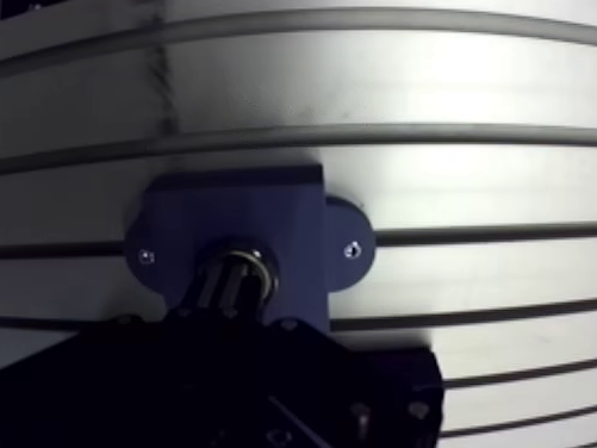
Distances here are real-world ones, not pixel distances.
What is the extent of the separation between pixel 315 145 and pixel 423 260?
0.077m

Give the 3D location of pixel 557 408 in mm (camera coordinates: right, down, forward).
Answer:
(179, 127, 262)

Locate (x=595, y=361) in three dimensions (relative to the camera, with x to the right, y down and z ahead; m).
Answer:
(0.199, 0.092, 0.249)

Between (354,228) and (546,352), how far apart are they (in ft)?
0.498

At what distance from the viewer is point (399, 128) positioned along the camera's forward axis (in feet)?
0.639

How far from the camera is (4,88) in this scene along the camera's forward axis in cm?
18.4

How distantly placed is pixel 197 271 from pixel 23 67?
0.134 meters

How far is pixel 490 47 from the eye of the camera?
0.565 feet

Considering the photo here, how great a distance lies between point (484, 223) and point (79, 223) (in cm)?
20.0

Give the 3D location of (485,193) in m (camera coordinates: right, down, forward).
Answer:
(0.087, -0.014, 0.200)

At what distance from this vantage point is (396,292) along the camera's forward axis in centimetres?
22.4

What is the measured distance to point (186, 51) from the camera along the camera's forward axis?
179 millimetres

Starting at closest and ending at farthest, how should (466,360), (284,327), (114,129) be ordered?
(284,327) → (114,129) → (466,360)

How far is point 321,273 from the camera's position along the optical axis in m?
0.191

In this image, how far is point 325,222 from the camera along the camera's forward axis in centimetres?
18.2

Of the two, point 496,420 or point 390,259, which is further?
point 496,420

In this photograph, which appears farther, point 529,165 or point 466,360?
point 466,360

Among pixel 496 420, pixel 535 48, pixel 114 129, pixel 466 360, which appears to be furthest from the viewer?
pixel 496 420

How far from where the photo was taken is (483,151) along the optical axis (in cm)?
19.2

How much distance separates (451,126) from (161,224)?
0.133 m

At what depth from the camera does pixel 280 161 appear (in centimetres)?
19.7

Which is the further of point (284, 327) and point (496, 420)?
point (496, 420)

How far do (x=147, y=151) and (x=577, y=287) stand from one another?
0.779ft
